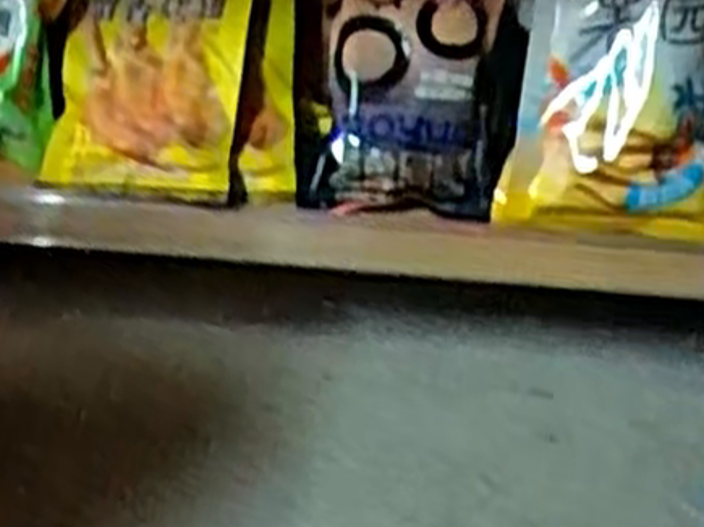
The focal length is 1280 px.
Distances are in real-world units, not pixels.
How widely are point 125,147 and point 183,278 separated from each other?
0.354 ft

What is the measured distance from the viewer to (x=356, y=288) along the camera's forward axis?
37.80 inches

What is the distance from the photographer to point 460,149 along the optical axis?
912mm

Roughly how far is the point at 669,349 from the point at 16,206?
0.509 metres

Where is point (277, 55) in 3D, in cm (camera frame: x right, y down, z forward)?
(-5.6, -15.6, 96.9)

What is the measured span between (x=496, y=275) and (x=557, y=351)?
0.245 ft

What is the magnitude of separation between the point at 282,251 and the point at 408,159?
124mm

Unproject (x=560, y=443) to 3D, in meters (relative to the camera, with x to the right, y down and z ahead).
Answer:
(0.155, 0.134, 0.942)

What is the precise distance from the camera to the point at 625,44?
0.895 m

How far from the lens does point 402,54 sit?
0.915m

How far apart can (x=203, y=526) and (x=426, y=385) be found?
0.649 ft

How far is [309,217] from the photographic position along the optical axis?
0.948 metres

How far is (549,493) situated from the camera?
0.906 m

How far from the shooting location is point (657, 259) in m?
0.904

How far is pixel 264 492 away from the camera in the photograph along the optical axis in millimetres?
934

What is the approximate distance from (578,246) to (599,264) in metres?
0.020

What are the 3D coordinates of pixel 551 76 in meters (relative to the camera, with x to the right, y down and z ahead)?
(0.143, -0.134, 0.925)

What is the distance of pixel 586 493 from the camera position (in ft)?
2.955
